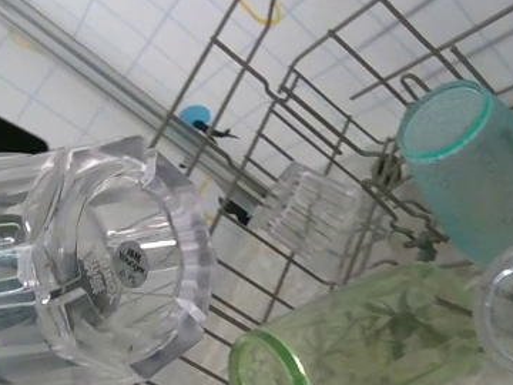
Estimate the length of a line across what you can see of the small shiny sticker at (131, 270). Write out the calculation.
Real size ≈ 1.2 cm
Endpoints: (131, 241), (131, 287)
Size in the image = 287 − 241 = 46 px
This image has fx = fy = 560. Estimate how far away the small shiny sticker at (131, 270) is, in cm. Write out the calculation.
Distance = focal length × real size ÷ size in the image = 560 × 1.2 ÷ 46 = 14.6 cm
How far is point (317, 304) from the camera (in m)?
0.304
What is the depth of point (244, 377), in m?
0.309
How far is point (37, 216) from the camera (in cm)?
13.8
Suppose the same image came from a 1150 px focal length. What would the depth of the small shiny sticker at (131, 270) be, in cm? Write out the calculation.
Distance = focal length × real size ÷ size in the image = 1150 × 1.2 ÷ 46 = 30.0 cm
